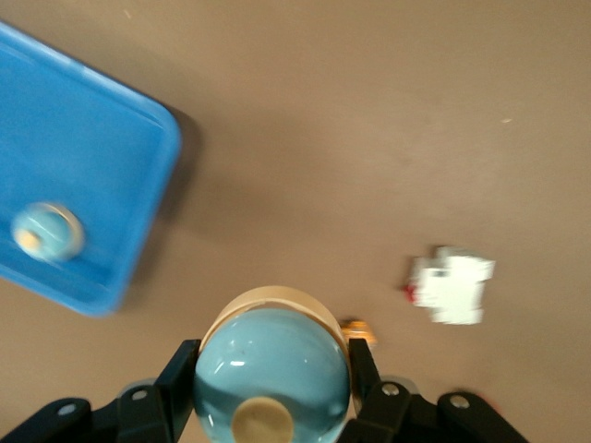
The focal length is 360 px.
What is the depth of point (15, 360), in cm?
47.9
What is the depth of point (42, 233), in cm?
39.0
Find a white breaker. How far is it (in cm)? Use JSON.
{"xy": [449, 288], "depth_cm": 37.7}
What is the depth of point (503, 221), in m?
0.390
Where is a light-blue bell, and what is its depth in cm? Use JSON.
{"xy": [276, 388], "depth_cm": 11.7}
